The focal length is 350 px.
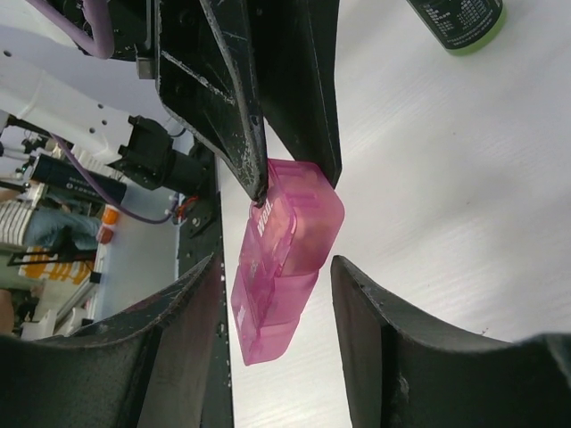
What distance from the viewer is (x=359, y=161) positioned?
341mm

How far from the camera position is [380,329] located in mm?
76

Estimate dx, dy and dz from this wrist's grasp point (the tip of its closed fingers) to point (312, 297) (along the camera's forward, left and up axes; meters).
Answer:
(0.184, -0.030, -0.056)

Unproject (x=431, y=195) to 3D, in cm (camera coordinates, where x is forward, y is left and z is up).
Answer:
(27.3, -11.4, 1.7)

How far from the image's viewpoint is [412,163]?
0.29 metres

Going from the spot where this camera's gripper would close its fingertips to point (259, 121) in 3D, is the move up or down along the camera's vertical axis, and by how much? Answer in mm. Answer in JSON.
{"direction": "up", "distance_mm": 53}

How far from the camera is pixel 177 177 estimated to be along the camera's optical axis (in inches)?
21.38

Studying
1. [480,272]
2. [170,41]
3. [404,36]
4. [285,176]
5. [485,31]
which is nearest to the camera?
[285,176]

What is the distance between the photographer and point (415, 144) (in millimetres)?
299

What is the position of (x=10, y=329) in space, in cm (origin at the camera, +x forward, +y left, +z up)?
(86.1, 68.6, -28.0)

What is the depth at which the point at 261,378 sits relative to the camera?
349 millimetres

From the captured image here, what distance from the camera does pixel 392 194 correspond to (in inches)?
11.85

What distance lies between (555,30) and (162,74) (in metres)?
0.27

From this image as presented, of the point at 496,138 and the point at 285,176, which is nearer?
the point at 285,176

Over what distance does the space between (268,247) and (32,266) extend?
4.08 m

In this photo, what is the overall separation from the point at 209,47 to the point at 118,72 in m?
0.72

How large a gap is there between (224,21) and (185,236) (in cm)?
48.5

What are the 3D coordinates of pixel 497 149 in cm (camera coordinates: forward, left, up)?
(24.5, -15.0, 4.8)

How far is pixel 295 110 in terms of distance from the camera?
0.487 feet

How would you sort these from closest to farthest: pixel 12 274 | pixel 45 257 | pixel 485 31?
pixel 485 31, pixel 45 257, pixel 12 274

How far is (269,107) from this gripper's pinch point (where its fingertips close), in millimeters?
77

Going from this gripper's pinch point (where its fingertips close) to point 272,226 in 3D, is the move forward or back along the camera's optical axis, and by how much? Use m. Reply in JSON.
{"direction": "back", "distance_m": 0.033}

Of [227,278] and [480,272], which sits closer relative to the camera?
[480,272]

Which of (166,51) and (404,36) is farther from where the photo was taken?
(404,36)

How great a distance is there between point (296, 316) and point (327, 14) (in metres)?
0.12

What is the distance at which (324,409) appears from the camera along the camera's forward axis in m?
0.28

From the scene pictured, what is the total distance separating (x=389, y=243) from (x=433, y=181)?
0.06m
